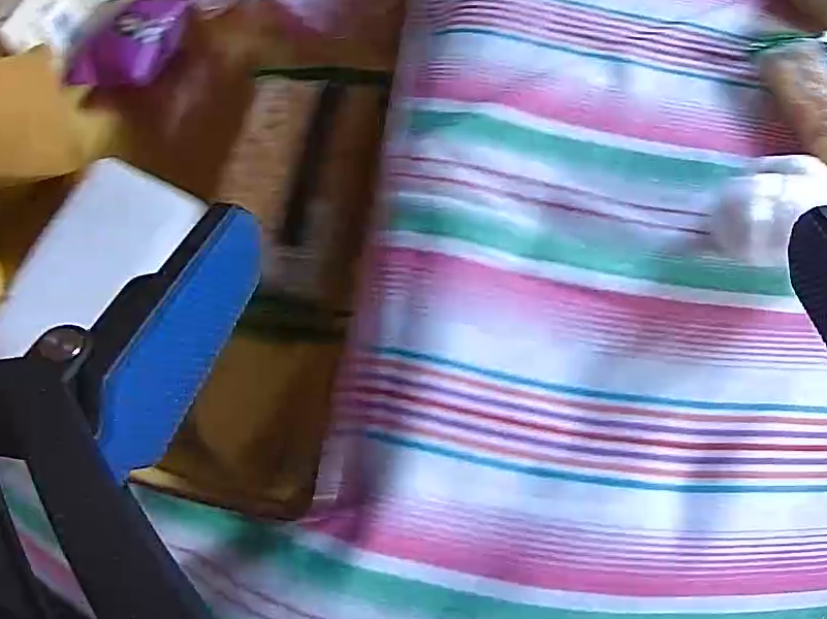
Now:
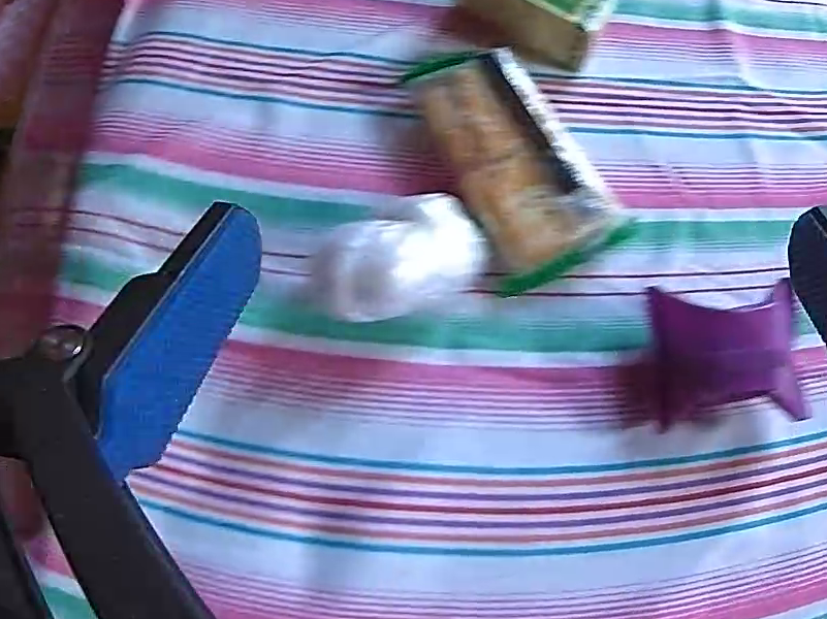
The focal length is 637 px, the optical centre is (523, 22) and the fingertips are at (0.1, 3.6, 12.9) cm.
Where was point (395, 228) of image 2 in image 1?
[788, 180]
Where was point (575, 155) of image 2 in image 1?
out of view
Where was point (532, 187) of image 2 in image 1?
out of view
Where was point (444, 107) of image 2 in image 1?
[793, 79]
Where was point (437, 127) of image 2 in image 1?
[786, 97]
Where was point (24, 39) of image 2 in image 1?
out of view
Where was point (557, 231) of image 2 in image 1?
out of view
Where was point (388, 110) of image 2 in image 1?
[734, 79]
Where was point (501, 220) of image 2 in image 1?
out of view
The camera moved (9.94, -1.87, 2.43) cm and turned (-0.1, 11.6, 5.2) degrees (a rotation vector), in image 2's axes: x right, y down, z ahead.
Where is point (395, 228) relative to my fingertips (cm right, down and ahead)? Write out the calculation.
Match in image 1: (788, 180)
Lens distortion: too large to triangulate
Depth by eye ~ 19.4 cm
Right of the camera ~ -4.1 cm
Down from the camera ~ 6.6 cm
Offset = (right, down, depth) - fingertips = (-4.1, 6.6, 19.4) - (0.1, 3.6, 12.9) = (-4.2, 3.0, 6.5) cm
Between the fingers? no
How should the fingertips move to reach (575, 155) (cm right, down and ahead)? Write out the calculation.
Match in image 1: out of view, so can't triangulate
Depth by eye ~ 24.8 cm
Right of the camera = (x - centre x) * depth / focal length = (575 - 523) * 24.8 / 637 = 2.0 cm
Down from the camera = (y - centre y) * depth / focal length = (155 - 22) * 24.8 / 637 = 5.2 cm
Offset = (right, down, depth) - fingertips = (2.0, 5.2, 24.8) - (0.1, 3.6, 12.9) = (1.9, 1.6, 11.9) cm
Between the fingers? no
